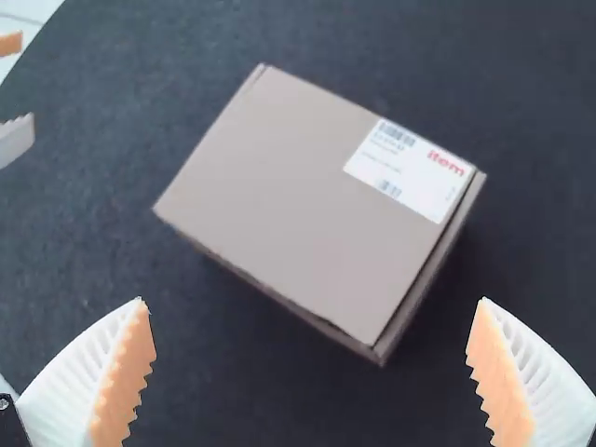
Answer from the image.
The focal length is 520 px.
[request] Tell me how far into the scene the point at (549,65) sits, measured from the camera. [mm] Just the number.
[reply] 411
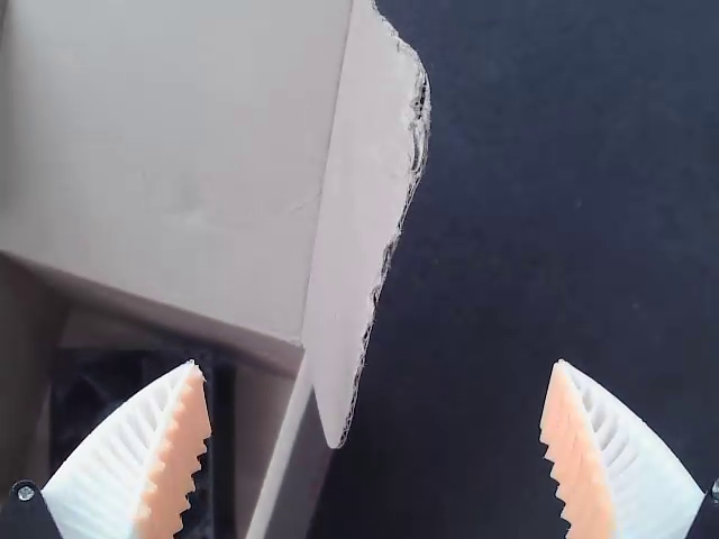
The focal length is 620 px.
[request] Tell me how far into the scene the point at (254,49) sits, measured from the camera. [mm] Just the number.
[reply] 187
